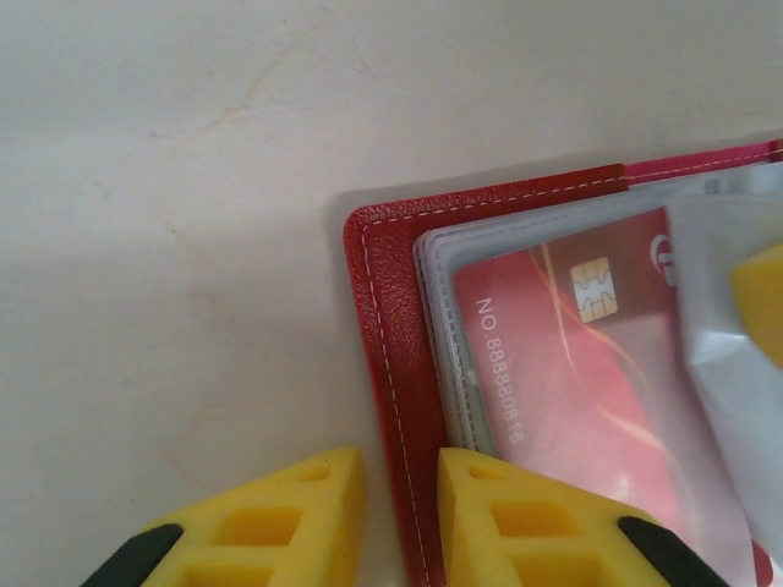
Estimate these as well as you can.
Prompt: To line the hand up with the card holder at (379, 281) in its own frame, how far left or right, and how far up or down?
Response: It's 0.004 m to the left and 0.035 m up.

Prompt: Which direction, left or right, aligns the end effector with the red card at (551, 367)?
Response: Right, as far as I can tell.

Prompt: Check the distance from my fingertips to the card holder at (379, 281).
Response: The card holder at (379, 281) is 0.037 m away.

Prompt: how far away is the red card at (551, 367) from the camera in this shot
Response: Maybe 0.088 m.

